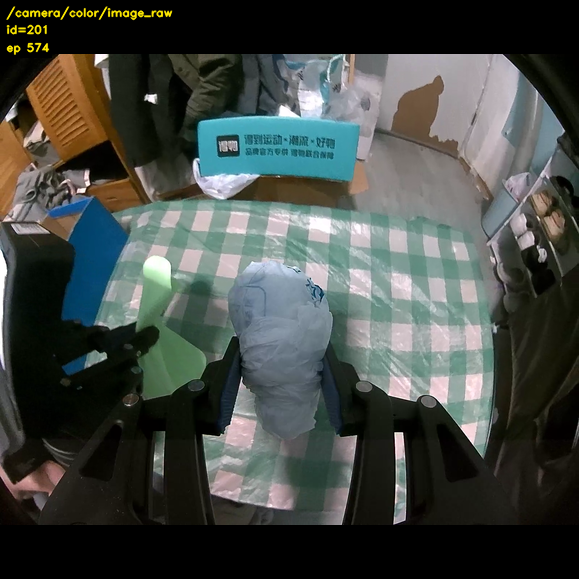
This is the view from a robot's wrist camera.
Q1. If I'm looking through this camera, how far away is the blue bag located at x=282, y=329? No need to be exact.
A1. 98 millimetres.

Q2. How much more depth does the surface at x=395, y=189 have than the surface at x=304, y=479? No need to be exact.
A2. 703 millimetres.

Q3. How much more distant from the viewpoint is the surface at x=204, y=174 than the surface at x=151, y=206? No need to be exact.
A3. 114 millimetres.

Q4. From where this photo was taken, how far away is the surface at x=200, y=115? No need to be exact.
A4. 343 millimetres.

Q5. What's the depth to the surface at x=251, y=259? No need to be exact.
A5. 302 millimetres.

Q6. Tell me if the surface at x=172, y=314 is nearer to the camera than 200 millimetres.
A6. No.

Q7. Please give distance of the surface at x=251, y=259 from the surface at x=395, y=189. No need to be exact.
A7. 919 millimetres.

